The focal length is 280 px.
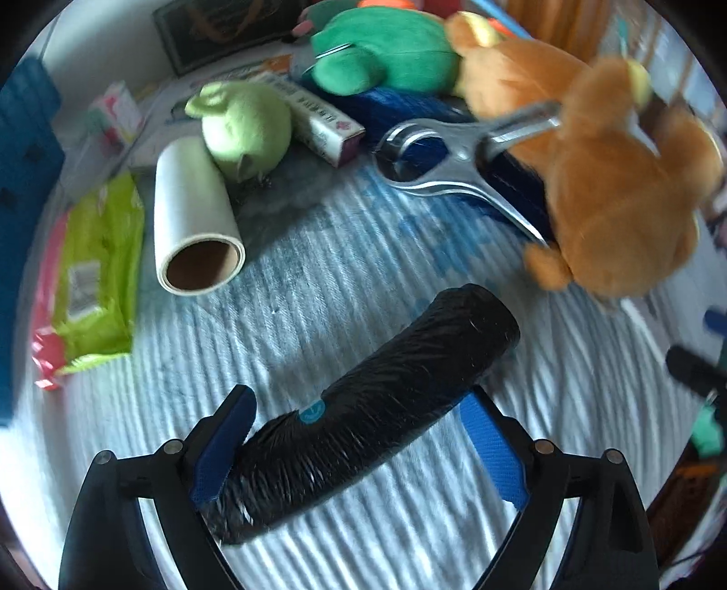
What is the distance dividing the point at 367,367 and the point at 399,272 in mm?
59

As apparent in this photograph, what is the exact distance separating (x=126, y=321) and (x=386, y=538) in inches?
7.08

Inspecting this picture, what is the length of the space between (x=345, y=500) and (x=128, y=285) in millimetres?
173

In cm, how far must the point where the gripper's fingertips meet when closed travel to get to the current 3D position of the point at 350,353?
1.6

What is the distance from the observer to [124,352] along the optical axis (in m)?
0.119

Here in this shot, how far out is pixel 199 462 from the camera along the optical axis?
2.45 inches

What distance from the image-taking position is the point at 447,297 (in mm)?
109

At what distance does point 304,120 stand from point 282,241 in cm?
8.4

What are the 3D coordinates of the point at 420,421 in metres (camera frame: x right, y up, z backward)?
(0.021, -0.039, -0.090)

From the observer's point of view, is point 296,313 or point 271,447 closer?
point 271,447

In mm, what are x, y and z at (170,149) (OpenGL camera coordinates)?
(-122, 104, -128)

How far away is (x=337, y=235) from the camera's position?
14.9 cm

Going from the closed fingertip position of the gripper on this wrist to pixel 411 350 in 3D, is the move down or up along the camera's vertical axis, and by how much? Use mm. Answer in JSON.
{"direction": "up", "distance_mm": 20}

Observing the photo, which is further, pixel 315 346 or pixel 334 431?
pixel 315 346

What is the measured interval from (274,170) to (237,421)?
15.9 centimetres

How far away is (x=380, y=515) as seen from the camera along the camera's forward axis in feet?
0.326

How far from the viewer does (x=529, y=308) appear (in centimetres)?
13.1

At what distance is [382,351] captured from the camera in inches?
4.06

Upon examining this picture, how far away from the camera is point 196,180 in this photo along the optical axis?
12.1 cm

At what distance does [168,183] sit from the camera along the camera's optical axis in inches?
4.65

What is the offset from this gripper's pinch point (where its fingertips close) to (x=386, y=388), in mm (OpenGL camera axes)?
(10, 8, 39)

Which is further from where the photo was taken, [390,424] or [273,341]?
[273,341]

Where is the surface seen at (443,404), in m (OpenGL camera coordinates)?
(0.030, -0.034, -0.093)

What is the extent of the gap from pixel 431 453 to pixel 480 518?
0.045 meters

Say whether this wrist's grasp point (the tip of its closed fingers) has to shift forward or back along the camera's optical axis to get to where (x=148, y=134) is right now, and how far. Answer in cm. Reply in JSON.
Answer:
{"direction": "forward", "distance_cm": 9.0}
